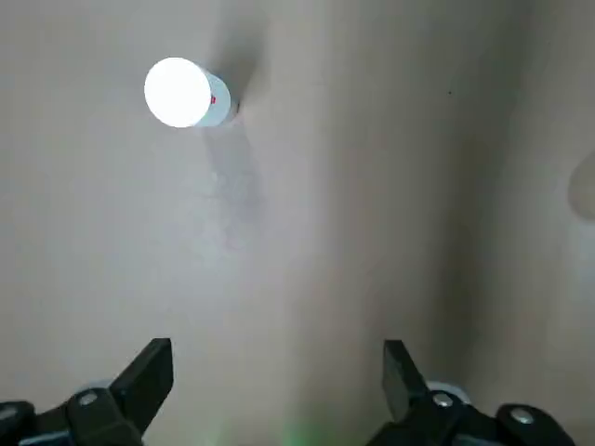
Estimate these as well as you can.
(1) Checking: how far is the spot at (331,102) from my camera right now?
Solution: 0.494 m
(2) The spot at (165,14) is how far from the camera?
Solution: 0.458 m
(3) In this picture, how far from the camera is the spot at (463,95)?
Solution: 0.495 m
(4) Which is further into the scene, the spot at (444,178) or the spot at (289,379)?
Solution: the spot at (289,379)
